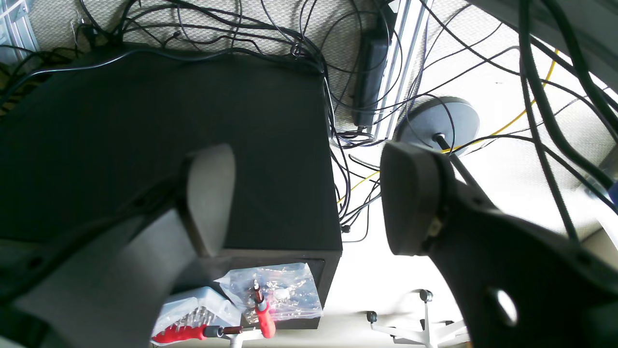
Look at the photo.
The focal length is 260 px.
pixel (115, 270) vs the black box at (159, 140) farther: black box at (159, 140)
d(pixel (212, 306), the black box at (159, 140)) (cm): 19.4
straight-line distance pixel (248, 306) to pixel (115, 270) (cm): 23.9
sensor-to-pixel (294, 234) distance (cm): 23.3
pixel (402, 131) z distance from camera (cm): 65.2
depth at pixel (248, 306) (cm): 27.1
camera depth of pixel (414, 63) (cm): 54.4
